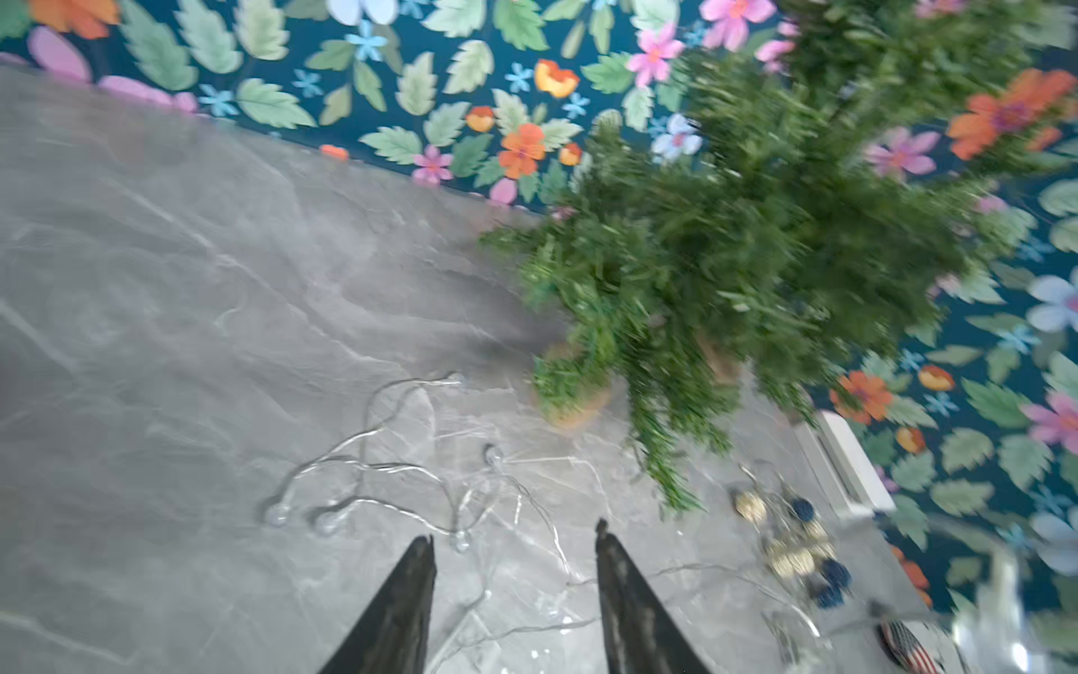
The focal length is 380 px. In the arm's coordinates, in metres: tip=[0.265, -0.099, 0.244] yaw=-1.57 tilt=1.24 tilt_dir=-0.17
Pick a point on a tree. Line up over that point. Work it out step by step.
Tree: pixel (788, 233)
Spot straight below the gripper: (366, 643)
Error right in the picture ≈ 0.151 m
Error up in the picture ≈ 0.165 m
Picture right, in the arm's axes = (cos(yaw), sin(yaw)) = (cos(-1.57), sin(-1.57)) = (0.001, -1.000)
Picture up, in the arm's axes = (-sin(yaw), cos(yaw)) = (1.000, 0.001)
Move = error right * picture right + error up * picture up = 0.151 * (0.001, -1.000) + 0.165 * (1.000, 0.001) = (0.165, -0.151) m
Goal = tip + move = (0.265, -0.099) + (0.165, -0.151) = (0.430, -0.250) m
Distance to move = sqrt(0.165^2 + (-0.151)^2) = 0.224 m
Lined up already (within 0.02 m)? 0.224 >= 0.02, so no
